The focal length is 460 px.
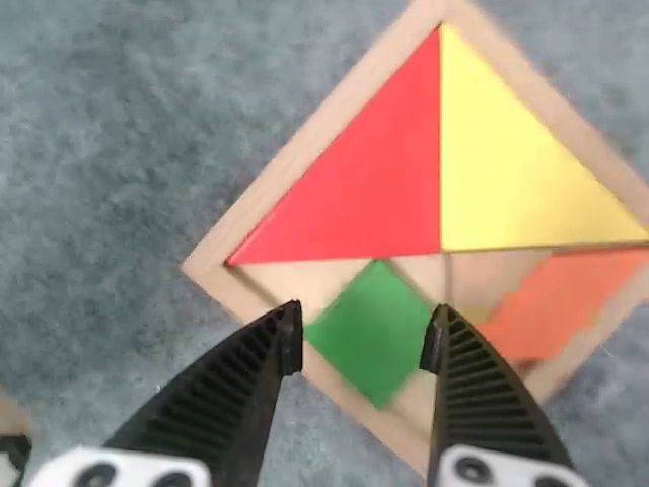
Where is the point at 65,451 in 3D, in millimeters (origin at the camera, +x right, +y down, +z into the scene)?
(-95, 73, 161)

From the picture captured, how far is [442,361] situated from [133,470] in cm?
6.6

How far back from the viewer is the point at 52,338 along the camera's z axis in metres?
0.16

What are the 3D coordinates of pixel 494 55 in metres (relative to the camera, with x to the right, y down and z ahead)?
(0.049, -0.058, 0.141)

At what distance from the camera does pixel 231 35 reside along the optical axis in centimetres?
14.5

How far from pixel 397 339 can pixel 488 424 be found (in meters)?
0.07

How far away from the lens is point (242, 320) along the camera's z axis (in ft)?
0.51

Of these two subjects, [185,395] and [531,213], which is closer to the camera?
[185,395]

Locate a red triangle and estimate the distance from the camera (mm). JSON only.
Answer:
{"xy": [375, 183], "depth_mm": 144}

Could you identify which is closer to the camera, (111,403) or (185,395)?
(185,395)

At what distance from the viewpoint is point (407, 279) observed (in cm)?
15.2

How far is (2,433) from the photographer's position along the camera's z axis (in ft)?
0.54

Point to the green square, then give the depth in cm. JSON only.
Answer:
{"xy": [374, 340], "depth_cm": 15.3}

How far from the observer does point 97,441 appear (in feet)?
0.53

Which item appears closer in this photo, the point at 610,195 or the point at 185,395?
the point at 185,395

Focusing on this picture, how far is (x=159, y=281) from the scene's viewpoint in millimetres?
157

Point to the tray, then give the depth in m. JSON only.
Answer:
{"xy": [218, 272], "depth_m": 0.149}

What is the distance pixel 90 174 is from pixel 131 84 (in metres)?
0.03

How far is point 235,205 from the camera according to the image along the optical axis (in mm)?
145

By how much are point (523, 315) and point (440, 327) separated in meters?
0.05
